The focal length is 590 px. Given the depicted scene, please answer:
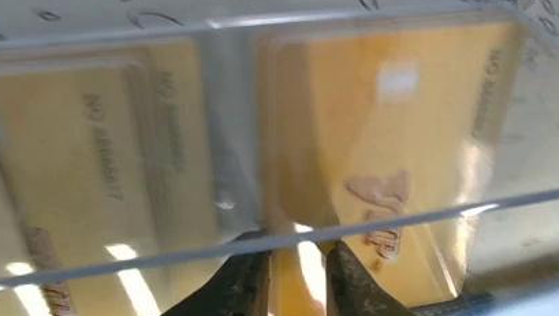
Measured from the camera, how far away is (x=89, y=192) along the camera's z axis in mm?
122

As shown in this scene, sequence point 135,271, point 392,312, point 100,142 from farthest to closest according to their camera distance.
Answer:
point 135,271, point 100,142, point 392,312

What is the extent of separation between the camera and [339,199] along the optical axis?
139mm

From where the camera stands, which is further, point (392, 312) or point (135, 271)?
point (135, 271)

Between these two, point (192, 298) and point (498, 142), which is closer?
point (192, 298)

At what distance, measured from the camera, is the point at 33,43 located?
114 millimetres

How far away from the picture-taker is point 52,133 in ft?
0.38

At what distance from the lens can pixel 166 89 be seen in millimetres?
118

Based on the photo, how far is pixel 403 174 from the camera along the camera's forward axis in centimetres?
13.9

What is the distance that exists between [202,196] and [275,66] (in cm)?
3.4

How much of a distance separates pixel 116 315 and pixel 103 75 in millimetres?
64

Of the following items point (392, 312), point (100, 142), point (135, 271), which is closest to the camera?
point (392, 312)

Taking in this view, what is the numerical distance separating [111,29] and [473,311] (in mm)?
137

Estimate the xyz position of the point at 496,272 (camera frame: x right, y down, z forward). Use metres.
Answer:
(0.070, 0.037, 0.184)

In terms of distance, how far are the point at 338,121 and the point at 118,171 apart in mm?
48

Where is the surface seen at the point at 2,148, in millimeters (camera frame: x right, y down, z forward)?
(-53, -2, 114)

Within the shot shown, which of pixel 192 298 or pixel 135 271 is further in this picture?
pixel 135 271

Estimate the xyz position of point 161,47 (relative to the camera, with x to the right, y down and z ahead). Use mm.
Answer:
(-23, -21, 115)

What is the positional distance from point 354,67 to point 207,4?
0.03 meters

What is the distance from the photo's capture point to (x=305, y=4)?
11.9cm

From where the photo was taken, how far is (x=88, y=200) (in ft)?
0.40

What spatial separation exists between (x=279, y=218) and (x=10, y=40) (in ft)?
0.23

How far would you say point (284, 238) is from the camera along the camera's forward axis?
0.14m
